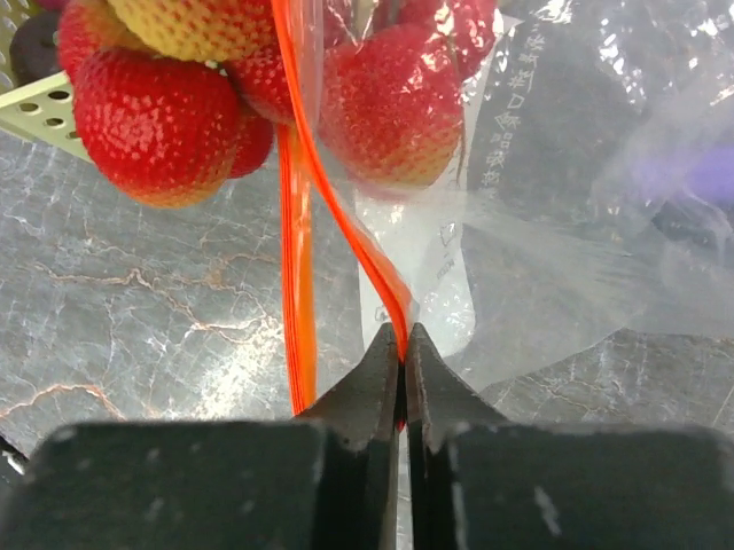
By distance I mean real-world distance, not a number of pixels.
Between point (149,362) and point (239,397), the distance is 5.4 cm.
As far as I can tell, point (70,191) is 30.3 cm from the camera.
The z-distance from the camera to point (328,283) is 27.7 cm.
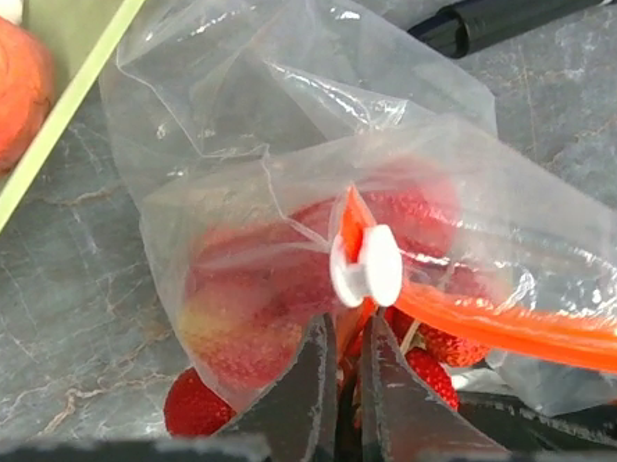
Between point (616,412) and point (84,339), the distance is 23.2 cm.
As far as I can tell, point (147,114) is 29.5 cm from the camera.
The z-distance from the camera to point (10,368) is 27.3 cm.
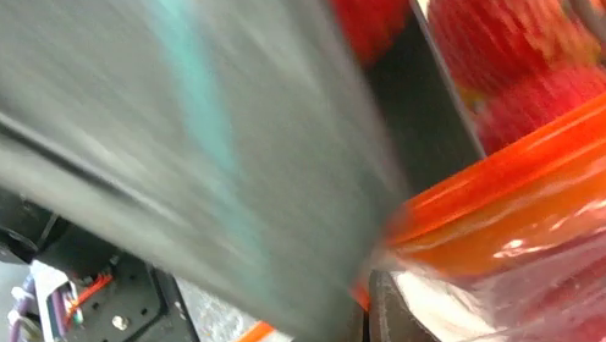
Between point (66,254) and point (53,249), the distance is 1.3 cm.
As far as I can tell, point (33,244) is 41.5 cm from the camera.
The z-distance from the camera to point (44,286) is 51.7 cm.
